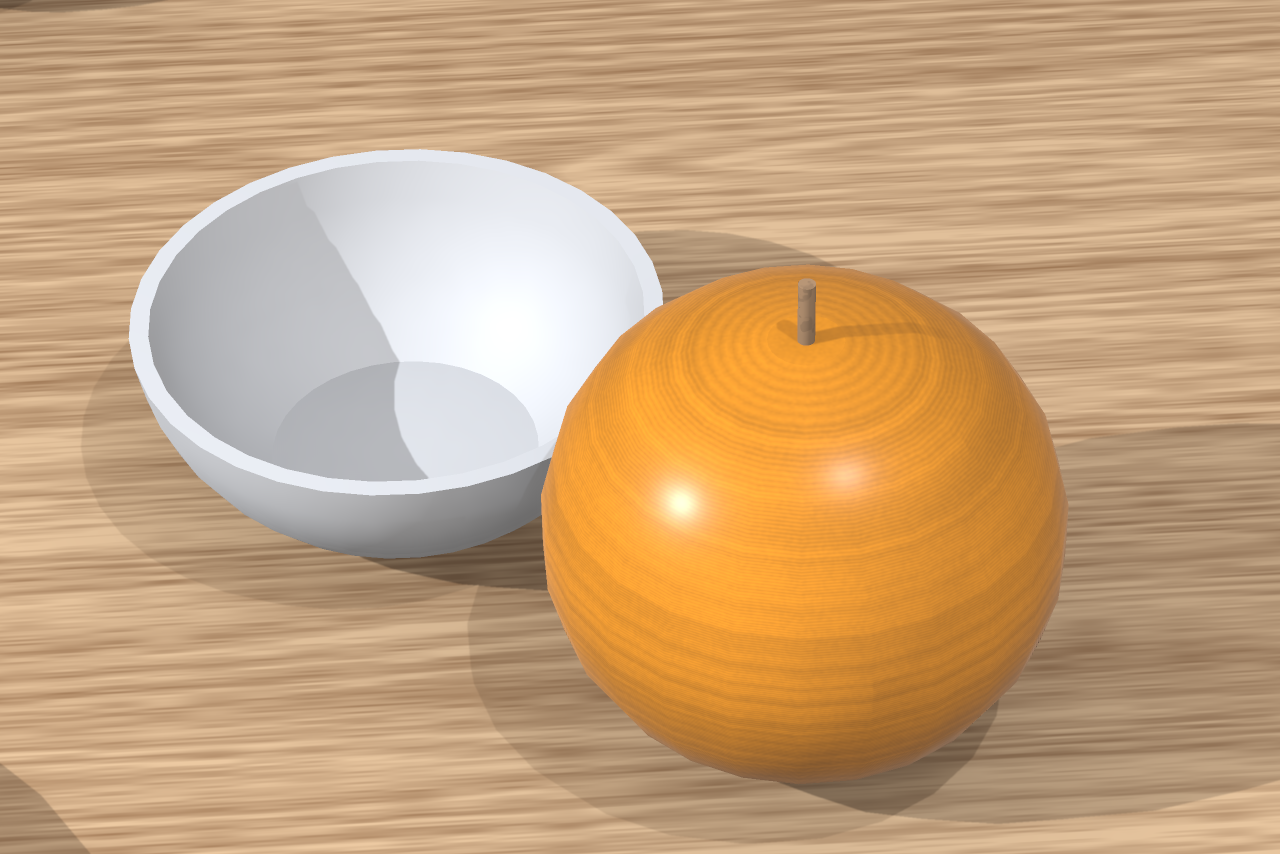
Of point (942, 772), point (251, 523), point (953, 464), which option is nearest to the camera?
point (953, 464)

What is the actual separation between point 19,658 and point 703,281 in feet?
0.450

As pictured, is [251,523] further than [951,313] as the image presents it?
Yes

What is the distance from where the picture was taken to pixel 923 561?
2.028ft

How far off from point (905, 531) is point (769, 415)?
2.5 centimetres

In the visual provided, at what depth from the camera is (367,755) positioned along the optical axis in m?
0.668

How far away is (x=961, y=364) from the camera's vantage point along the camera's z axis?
633 millimetres

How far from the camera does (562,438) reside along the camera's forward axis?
2.112ft

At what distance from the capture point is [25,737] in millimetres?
672

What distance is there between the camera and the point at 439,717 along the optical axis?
26.52 inches

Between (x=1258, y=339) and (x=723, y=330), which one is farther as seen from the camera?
(x=1258, y=339)

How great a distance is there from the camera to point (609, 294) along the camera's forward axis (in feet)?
2.335

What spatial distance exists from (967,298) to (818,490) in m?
0.136

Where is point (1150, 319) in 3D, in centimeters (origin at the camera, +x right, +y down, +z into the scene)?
(8.4, -1.8, 74.0)

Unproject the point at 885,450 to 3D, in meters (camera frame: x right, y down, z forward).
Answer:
(0.034, 0.003, 0.619)

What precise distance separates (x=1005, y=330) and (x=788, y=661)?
134 millimetres

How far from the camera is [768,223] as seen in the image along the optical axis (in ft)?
2.495
